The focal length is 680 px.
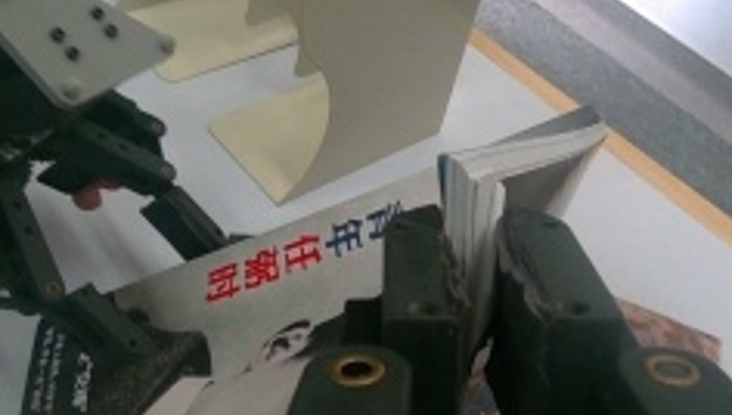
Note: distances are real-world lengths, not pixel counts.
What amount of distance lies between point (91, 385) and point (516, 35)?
167.2 cm

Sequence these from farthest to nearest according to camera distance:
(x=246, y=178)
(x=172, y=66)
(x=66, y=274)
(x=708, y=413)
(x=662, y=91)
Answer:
(x=662, y=91) → (x=172, y=66) → (x=246, y=178) → (x=66, y=274) → (x=708, y=413)

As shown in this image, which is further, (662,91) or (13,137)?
(662,91)

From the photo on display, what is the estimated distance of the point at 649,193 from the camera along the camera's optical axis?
466 millimetres

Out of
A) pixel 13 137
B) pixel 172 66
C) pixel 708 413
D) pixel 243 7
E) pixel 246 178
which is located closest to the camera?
pixel 708 413

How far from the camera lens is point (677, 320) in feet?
1.291

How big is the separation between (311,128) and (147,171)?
16.9cm

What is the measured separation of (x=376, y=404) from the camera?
66mm

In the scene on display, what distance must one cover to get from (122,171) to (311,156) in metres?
0.158

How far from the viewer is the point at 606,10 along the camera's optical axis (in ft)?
6.111

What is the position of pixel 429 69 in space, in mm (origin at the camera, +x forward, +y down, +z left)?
(408, -83, -39)

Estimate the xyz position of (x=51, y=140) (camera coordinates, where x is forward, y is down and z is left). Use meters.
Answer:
(0.275, -0.026, 0.124)

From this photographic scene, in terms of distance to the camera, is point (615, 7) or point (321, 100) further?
point (615, 7)

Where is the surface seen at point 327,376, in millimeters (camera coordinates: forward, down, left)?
(71, 18, 4)

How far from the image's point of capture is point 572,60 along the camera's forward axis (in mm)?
1757

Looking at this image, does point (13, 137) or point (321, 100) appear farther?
point (321, 100)

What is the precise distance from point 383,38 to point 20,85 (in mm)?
181

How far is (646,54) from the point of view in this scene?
1.800 m

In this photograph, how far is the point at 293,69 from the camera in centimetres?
49.8

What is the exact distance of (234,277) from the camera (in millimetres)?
287

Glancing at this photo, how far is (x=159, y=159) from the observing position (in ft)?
1.032

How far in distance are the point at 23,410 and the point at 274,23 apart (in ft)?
1.096
